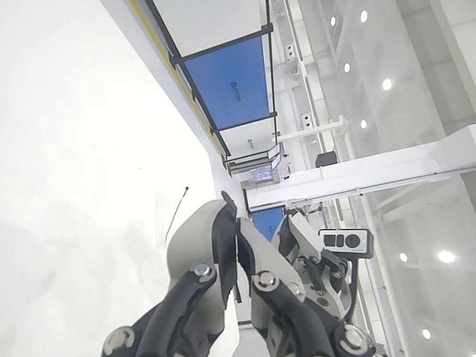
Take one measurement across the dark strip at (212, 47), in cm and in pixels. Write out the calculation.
Physical size ≈ 82.1 cm
Edge pixels: (171, 61), (272, 27)
Apparent size = √((272 - 171)² + (61 - 27)²) = 107 px
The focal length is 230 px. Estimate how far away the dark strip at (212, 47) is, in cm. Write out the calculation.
Depth = focal length × physical size / apparent size = 230 × 82.1 / 107 = 176.5 cm
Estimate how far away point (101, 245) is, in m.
0.236
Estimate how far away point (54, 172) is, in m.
0.194
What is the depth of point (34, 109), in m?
0.183
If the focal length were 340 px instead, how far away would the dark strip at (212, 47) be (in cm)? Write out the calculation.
Depth = focal length × physical size / apparent size = 340 × 82.1 / 107 = 260.9 cm
